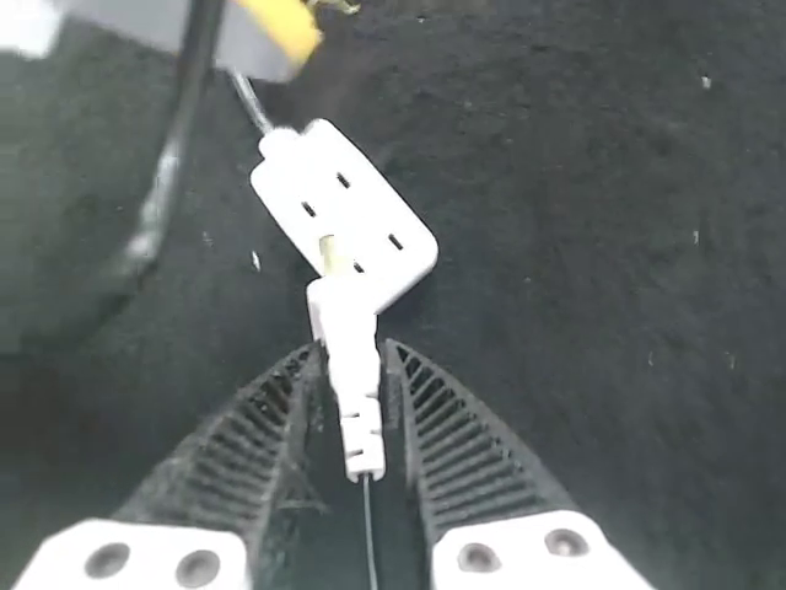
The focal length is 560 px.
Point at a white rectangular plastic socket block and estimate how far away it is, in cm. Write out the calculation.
Location: (317, 184)
Opposite edges: (297, 247), (381, 174)
Span in pixels = sqrt((381 - 297)**2 + (247 - 174)**2) = 111 px
True span ~ 3.0 cm
Distance = focal length * true span / span in pixels = 560 * 3.0 / 111 = 15.1 cm
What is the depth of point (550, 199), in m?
0.168
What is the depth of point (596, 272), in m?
0.166
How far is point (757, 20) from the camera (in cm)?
17.1
